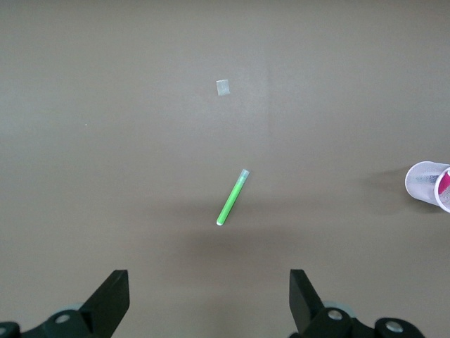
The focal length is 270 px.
depth reading for the green pen near (235, 193) (inches): 22.7
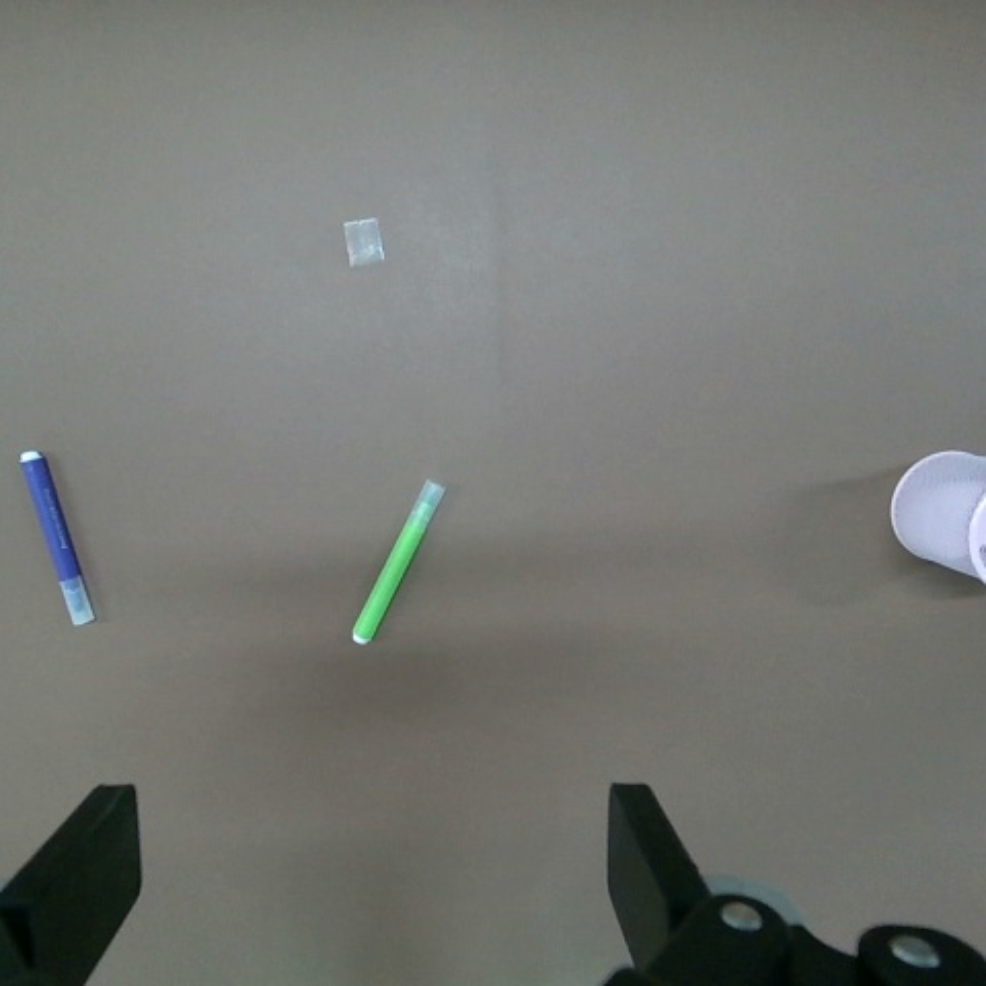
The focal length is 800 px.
depth reading for the green pen near (407, 543) (inches): 22.9
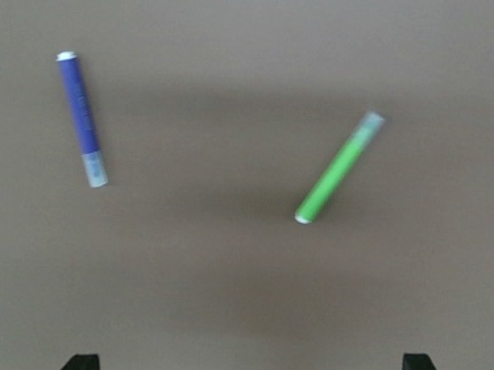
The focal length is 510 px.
depth reading for the green pen near (349, 153) (inches): 19.6
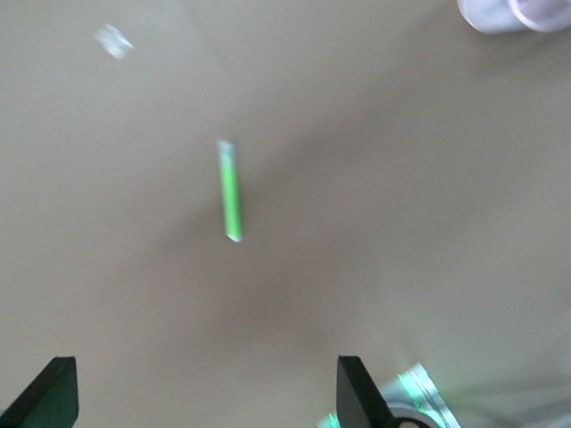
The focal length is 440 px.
depth reading for the green pen near (226, 149) (inches): 21.8
